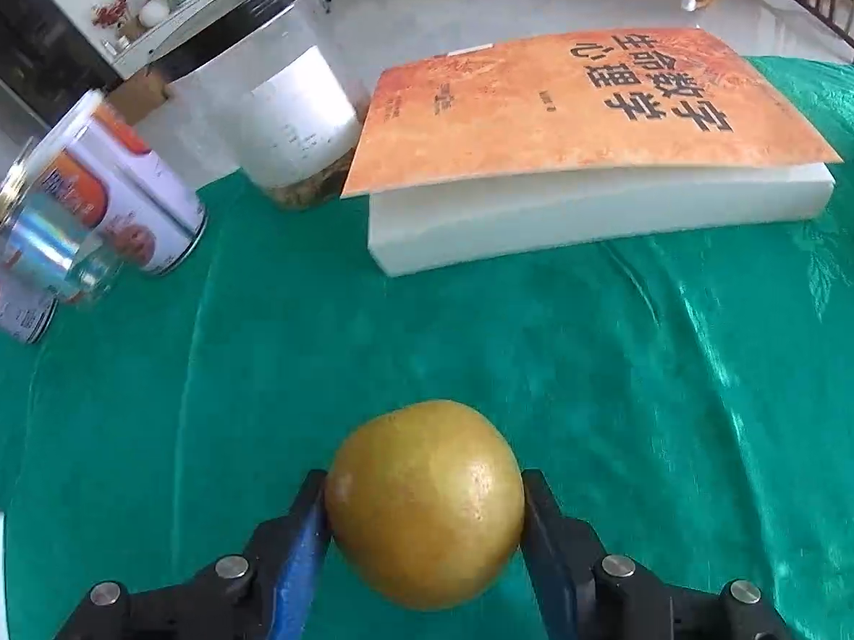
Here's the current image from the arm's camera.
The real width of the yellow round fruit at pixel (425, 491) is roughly 1.7 inches.
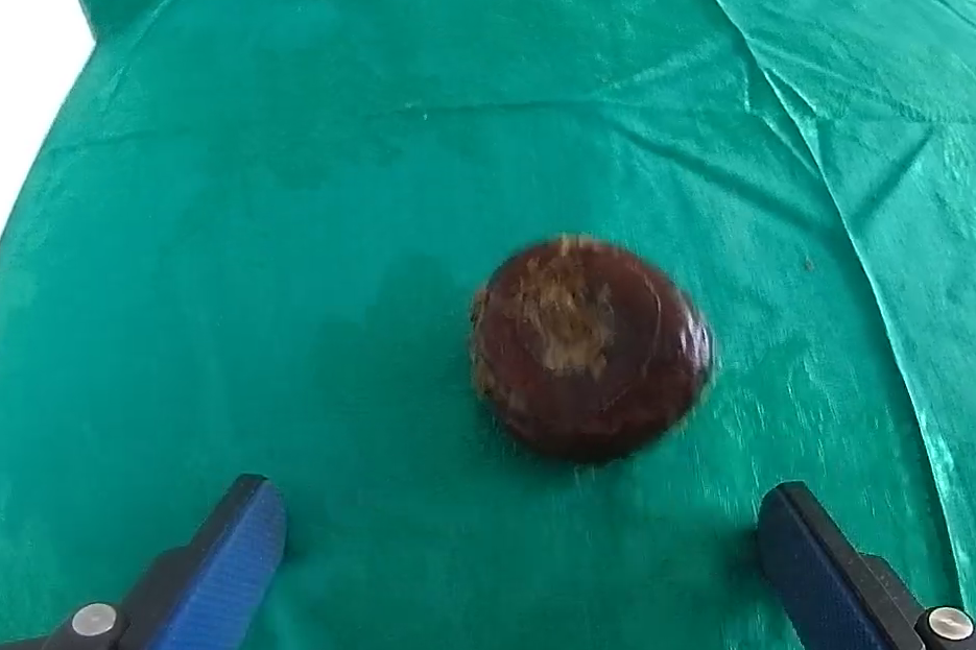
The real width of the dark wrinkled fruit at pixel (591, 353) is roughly 1.6 inches.
